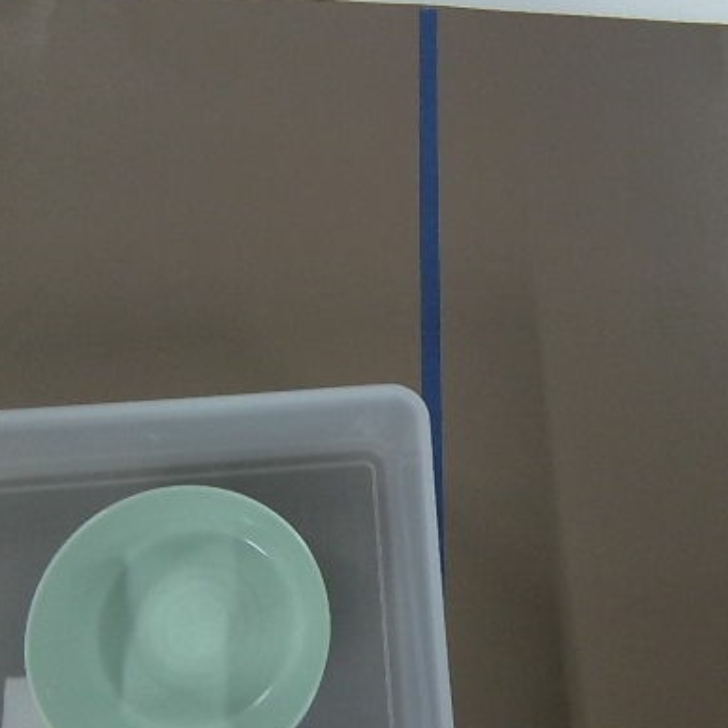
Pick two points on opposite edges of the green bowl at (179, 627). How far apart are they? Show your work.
Physical span ≈ 12.1 cm
Edge pixels: (27, 637), (328, 637)
Span in pixels = 328 − 27 = 301 px
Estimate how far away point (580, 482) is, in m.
0.435
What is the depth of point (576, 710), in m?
0.409
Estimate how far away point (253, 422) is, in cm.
35.0
